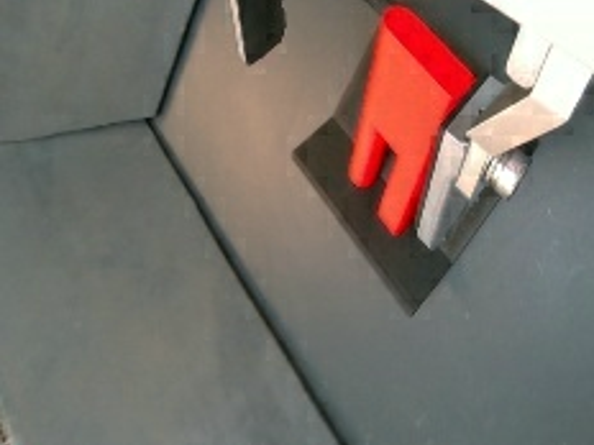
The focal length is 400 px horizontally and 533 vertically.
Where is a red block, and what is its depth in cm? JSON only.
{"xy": [416, 83], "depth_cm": 19.8}
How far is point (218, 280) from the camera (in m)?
0.370
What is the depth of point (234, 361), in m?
0.343
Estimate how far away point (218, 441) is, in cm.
32.2
